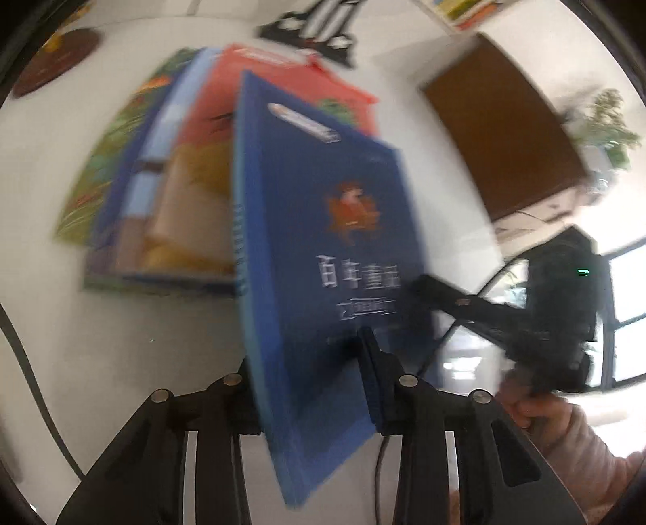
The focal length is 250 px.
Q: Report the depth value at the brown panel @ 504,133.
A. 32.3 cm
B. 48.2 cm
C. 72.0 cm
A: A. 32.3 cm
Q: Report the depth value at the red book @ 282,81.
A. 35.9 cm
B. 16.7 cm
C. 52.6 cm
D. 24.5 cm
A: B. 16.7 cm
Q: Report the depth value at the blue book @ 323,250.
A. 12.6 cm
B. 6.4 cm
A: A. 12.6 cm
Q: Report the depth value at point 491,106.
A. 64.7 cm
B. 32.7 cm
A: B. 32.7 cm
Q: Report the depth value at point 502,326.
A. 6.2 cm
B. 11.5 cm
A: B. 11.5 cm
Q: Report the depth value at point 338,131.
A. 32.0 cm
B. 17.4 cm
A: B. 17.4 cm
